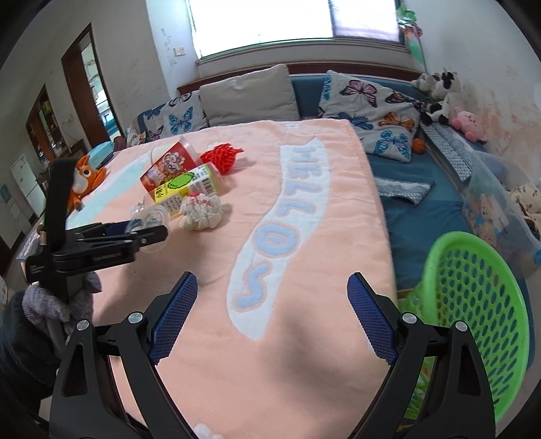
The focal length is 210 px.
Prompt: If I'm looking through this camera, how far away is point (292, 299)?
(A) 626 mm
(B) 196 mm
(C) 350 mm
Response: B

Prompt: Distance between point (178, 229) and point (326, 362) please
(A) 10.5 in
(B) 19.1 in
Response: A

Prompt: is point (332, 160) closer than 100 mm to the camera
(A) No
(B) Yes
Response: A

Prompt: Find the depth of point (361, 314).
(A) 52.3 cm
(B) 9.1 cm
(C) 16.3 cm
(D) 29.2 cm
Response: B

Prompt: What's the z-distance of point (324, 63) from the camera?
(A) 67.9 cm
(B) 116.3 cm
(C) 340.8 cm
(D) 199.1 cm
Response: B

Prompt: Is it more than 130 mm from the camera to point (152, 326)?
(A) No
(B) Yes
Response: A

